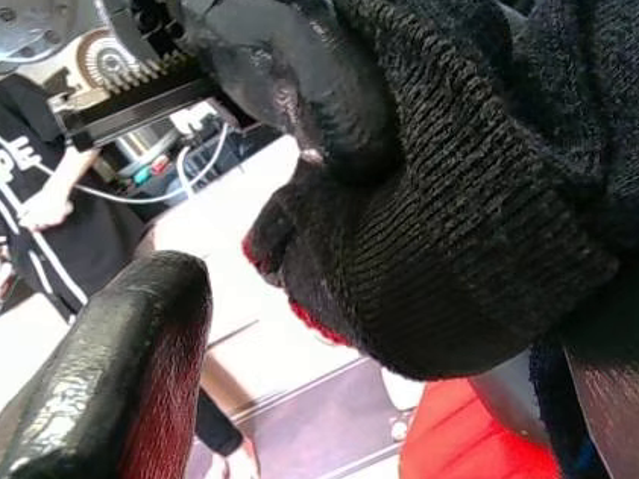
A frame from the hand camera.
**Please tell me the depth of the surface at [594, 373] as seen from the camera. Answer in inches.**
Roughly 3.0 in.

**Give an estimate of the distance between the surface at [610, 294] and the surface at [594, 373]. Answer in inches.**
Roughly 0.4 in.

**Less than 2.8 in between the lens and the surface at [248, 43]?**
No.

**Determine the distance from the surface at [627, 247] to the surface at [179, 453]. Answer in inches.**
Roughly 2.4 in.

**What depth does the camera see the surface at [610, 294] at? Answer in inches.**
Roughly 2.9 in.

